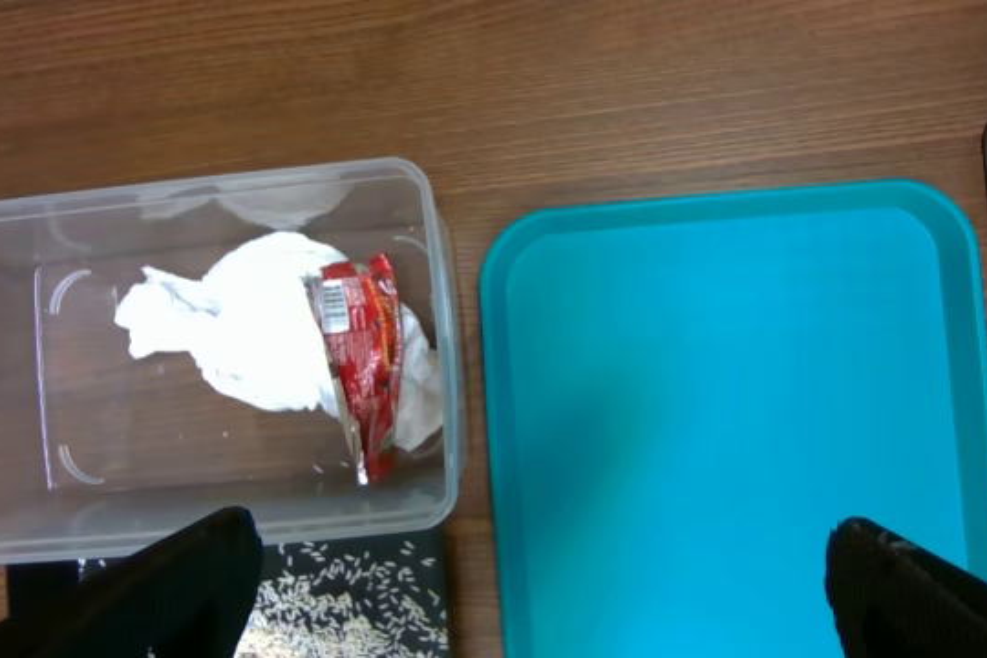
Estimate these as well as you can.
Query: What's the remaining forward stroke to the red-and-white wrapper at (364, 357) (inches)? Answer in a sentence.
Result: Counting only the direction the gripper points, the red-and-white wrapper at (364, 357) is ahead of the jaw tips by 9.5 inches.
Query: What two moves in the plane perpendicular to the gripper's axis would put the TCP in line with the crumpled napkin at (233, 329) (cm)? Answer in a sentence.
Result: To line the gripper up with the crumpled napkin at (233, 329) in its own frame, it should move 19.4 centimetres to the left and 8.9 centimetres down.
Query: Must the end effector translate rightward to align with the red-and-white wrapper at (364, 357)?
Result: No.
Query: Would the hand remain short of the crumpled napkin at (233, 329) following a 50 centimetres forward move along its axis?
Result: No.
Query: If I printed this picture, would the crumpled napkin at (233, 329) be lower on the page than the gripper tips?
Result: No.
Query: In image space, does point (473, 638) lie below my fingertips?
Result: Yes.
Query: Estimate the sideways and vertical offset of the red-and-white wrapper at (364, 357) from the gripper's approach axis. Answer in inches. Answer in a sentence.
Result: Aligning the claw with the red-and-white wrapper at (364, 357) in the gripper's frame takes 4.3 inches to the left and 3.9 inches down.
